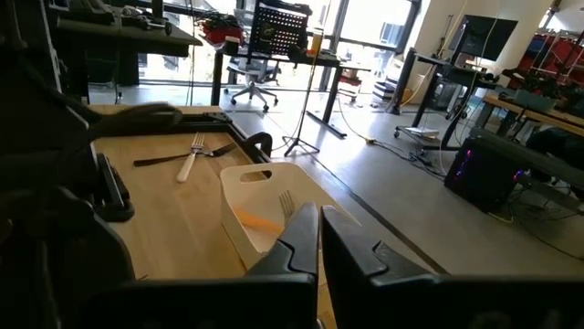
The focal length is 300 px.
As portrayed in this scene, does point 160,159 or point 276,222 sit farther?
point 160,159

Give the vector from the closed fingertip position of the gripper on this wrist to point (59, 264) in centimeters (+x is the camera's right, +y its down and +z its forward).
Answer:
(-11.7, 2.6, 2.2)

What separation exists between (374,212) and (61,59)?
194.9 centimetres

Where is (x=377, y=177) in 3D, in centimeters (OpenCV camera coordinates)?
(72.7, 12.0, 269.4)

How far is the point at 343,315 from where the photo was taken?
0.07 meters

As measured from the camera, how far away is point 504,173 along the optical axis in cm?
241.7

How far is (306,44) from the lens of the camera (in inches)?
100.16

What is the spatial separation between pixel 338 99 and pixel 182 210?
428.3cm

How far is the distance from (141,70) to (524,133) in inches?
160.91

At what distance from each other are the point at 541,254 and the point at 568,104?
128.5 centimetres

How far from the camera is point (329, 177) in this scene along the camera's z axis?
2.51 metres

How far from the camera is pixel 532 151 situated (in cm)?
240.8

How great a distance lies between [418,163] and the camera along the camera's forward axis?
10.522 feet

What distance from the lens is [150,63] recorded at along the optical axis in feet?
11.23

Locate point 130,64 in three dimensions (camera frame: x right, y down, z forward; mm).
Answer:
(-1805, -1083, 3177)

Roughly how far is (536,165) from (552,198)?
25.18 inches

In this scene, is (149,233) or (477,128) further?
(477,128)

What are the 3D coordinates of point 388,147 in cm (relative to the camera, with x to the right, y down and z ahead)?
(104.5, -19.4, 340.1)

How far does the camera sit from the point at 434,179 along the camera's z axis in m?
2.92

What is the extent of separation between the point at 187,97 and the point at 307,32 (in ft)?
5.16

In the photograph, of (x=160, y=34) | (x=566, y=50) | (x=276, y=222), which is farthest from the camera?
(x=566, y=50)

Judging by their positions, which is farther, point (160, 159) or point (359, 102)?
point (359, 102)

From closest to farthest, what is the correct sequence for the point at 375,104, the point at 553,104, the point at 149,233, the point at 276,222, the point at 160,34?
1. the point at 149,233
2. the point at 276,222
3. the point at 160,34
4. the point at 553,104
5. the point at 375,104

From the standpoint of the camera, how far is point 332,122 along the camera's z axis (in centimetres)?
375.5

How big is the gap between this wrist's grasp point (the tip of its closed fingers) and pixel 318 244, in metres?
0.04

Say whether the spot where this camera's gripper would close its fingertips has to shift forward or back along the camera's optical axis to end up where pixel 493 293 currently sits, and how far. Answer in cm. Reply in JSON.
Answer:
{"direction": "back", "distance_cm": 7.4}

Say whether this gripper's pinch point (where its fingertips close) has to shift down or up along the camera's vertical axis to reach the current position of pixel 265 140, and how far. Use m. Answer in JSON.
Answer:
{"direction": "up", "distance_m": 0.077}
